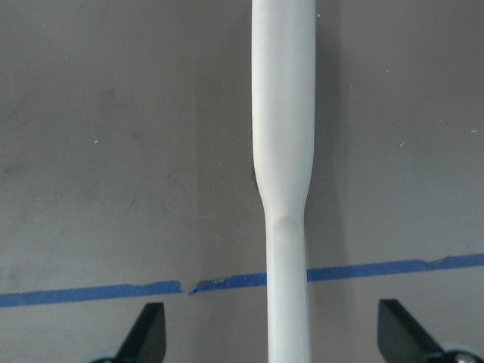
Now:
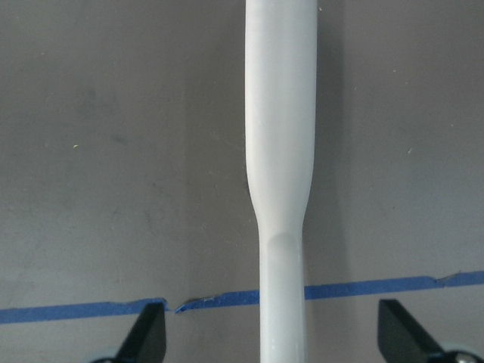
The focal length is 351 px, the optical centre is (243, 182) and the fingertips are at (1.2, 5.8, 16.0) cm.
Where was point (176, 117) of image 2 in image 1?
[188, 115]
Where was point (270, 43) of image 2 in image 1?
[273, 47]
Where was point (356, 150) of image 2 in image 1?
[352, 144]
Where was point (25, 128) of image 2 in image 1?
[50, 126]
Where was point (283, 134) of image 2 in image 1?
[286, 128]
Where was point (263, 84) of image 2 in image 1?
[268, 83]
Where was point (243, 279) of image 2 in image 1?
[250, 263]
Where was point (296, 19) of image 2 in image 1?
[296, 25]
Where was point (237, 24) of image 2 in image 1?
[243, 30]
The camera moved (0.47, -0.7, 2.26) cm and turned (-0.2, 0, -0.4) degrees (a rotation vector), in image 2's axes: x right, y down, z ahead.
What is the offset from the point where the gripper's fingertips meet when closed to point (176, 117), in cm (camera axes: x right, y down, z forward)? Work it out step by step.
Same point in image 1: (188, 115)
Lens distortion: small
Corrected for the turn = (188, 115) rotated by (0.2, 0, 0.4) degrees = (188, 113)
Disparity in x = 188 - 176 = 12 px
Pixels from centre = 188 - 243 = -55 px
Depth = (focal length * move right - pixels from centre * move ahead) / disparity = (351 * 0.47 - (-55) * 2.26) / 12 = (164.97 - (-124.3)) / 12 = 289.27 / 12 = 24.1 cm
Right of the camera = (x - centre x) * depth / focal length = (176 - 243) * 24.1 / 351 = -4.6 cm
Down from the camera = (y - centre y) * depth / focal length = (117 - 182) * 24.1 / 351 = -4.5 cm
From the fingertips = (right, down, depth) - fingertips = (-4.6, -4.5, 24.1) - (1.2, 5.8, 16.0) = (-5.8, -10.3, 8.1) cm
Between the fingers? no
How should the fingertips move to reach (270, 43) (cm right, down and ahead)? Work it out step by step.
Same point in image 1: (273, 47)
Lens distortion: small
Corrected for the turn = (273, 47) rotated by (0.2, 0, 0.4) degrees = (274, 46)
Disparity in x = 274 - 270 = 4 px, too small to triangulate
Depth by eye ≈ 18.7 cm
Right of the camera = (x - centre x) * depth / focal length = (270 - 243) * 18.7 / 351 = 1.4 cm
Down from the camera = (y - centre y) * depth / focal length = (43 - 182) * 18.7 / 351 = -7.4 cm
From the fingertips = (right, down, depth) - fingertips = (1.4, -7.4, 18.7) - (1.2, 5.8, 16.0) = (0.2, -13.2, 2.7) cm
Between the fingers? no
